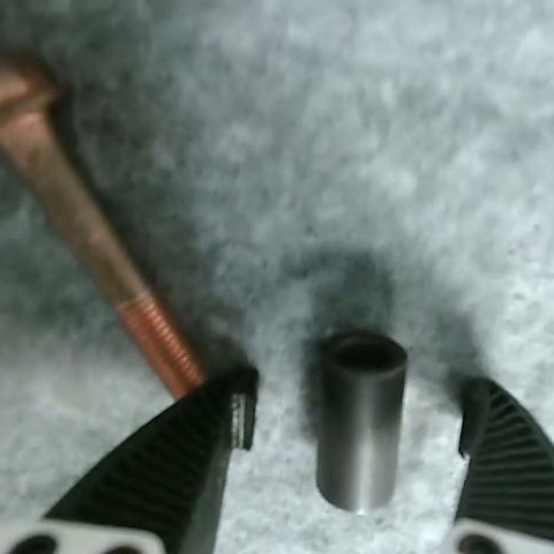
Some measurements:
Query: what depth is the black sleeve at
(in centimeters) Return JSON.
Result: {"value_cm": 10.9}
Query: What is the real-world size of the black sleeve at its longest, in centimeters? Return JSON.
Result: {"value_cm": 4.3}
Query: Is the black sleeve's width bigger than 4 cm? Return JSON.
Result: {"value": false}
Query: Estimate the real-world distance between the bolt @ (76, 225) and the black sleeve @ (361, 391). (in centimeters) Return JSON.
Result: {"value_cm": 6.7}
